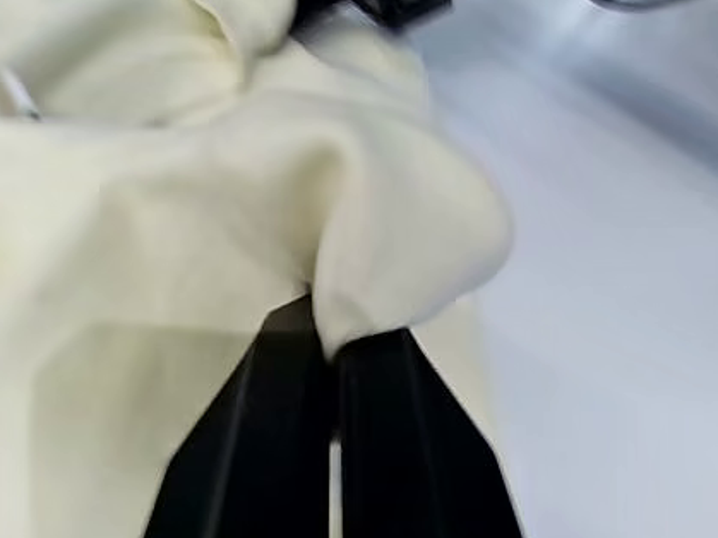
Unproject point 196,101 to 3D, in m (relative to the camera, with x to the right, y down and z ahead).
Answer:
(-0.055, -0.057, 0.183)

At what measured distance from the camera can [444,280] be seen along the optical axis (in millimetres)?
82

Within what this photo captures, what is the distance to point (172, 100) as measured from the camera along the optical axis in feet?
0.608

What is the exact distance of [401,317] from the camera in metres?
0.076

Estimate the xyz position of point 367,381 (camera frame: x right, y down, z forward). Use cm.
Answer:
(0.1, 1.5, 6.8)

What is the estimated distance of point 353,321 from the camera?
7.4cm

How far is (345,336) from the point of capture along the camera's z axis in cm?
7.4

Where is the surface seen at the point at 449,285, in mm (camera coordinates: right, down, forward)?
(15, 3, 83)

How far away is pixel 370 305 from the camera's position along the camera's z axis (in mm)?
76

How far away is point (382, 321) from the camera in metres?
0.075

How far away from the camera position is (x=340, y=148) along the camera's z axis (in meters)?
0.087

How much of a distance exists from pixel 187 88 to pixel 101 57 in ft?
0.112

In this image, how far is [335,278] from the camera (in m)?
0.077
